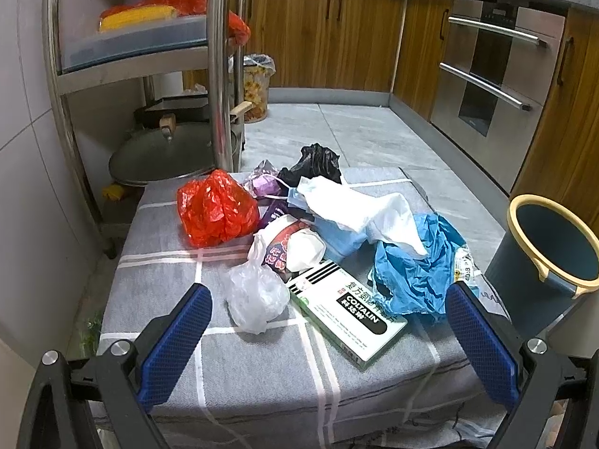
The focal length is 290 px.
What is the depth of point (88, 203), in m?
0.49
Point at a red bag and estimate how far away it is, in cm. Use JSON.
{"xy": [216, 209], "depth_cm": 33.4}
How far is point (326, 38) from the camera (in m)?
1.39
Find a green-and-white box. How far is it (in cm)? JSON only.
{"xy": [353, 317], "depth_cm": 29.1}
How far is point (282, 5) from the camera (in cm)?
122.5
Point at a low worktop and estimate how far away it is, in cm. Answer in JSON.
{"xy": [254, 374], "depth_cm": 24.6}
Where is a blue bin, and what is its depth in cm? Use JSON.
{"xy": [556, 256], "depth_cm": 44.0}
